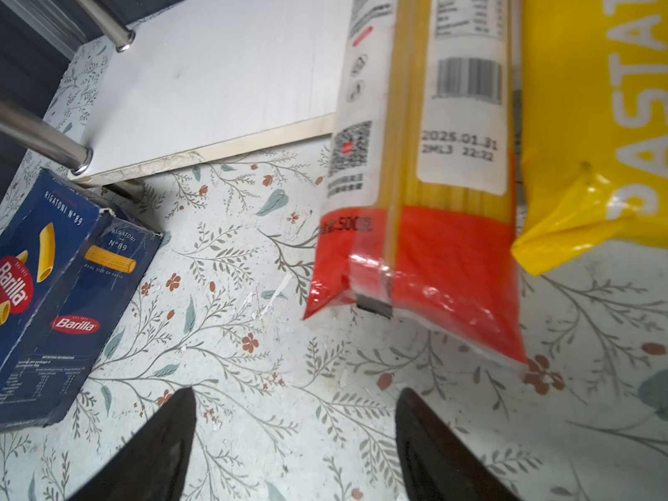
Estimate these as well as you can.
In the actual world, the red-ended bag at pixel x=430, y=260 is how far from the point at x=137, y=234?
10.3 in
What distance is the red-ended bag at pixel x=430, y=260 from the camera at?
4.5 in
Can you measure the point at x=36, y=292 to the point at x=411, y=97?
12.3 in
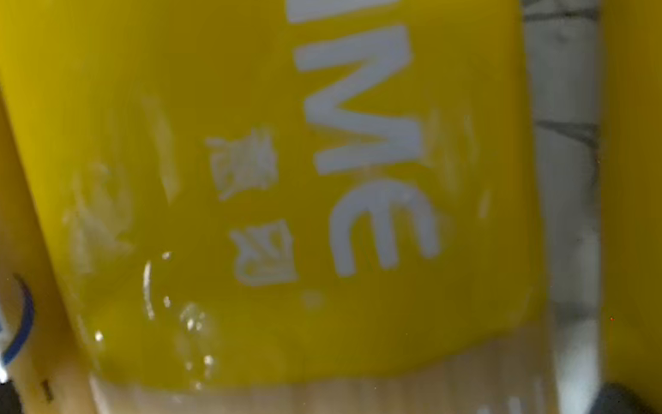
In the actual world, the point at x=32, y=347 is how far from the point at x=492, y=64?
3.5 in
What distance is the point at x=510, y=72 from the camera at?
3.1 in
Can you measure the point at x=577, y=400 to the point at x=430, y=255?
2.4 in
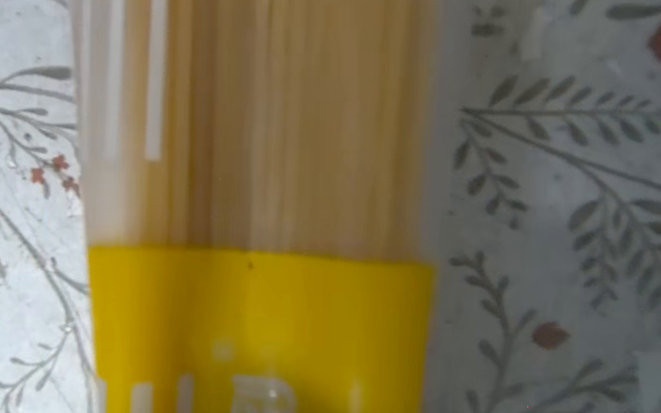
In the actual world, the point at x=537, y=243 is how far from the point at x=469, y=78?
1.4 in
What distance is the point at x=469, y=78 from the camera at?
4.3 in
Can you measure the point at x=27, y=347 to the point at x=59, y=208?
1.3 in
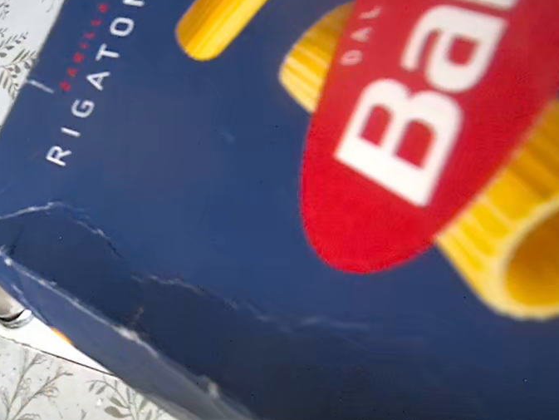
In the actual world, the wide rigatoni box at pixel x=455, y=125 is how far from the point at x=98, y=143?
2.8 in
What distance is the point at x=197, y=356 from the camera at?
3.7 in
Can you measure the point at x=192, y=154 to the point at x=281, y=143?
0.7 in
